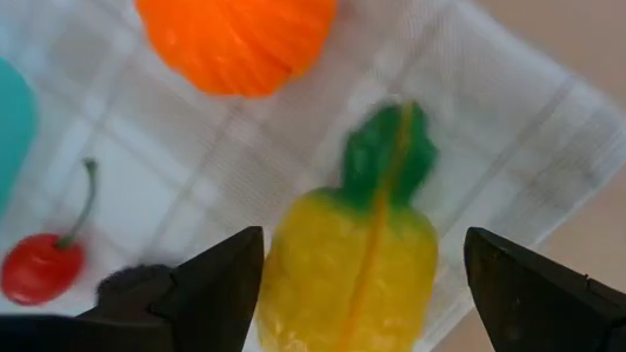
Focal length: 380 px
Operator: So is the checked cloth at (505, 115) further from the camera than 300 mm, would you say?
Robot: nope
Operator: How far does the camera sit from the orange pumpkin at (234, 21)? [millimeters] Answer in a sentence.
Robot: The orange pumpkin at (234, 21) sits about 88 mm away.
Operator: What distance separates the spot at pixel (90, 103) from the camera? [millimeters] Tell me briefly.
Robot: Somewhere near 139 mm.
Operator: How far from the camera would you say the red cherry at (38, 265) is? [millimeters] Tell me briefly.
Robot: 137 mm.
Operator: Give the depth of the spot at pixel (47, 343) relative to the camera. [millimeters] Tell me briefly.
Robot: Somewhere near 38 mm.
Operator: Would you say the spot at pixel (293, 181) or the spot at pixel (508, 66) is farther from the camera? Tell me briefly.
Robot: The spot at pixel (293, 181), I'd say.
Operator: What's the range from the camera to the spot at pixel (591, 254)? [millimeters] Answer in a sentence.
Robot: It's about 113 mm away.
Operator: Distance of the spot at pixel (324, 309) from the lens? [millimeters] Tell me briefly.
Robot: 97 mm, roughly.
